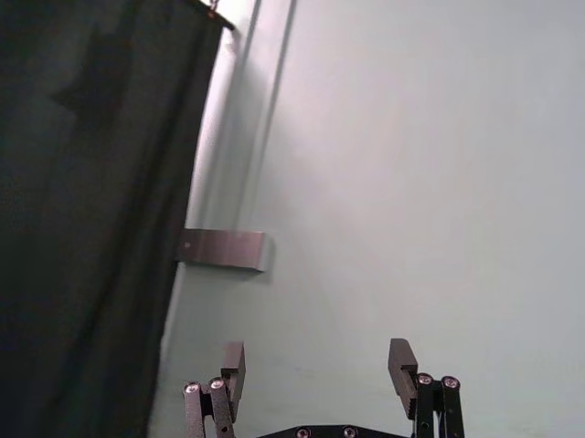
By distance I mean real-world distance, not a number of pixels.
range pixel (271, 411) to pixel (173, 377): 28.6 cm
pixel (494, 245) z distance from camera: 62.0 cm
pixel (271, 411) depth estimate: 73.2 cm
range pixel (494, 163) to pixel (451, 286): 23.7 cm
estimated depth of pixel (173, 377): 87.3 cm
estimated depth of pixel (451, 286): 63.8 cm
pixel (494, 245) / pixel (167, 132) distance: 79.9 cm
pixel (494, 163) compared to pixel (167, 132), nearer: pixel (494, 163)
